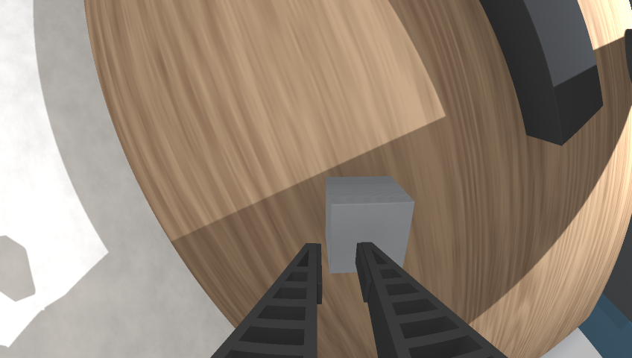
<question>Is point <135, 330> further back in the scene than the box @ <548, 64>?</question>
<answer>Yes</answer>
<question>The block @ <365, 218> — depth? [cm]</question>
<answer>I'd estimate 11.8 cm.</answer>
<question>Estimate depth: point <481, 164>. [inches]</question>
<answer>The depth is 6.1 in.</answer>
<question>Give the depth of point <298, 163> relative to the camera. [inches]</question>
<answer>6.0 in or so.</answer>
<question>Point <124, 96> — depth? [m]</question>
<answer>Roughly 0.132 m.</answer>
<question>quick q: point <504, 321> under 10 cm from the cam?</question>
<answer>No</answer>
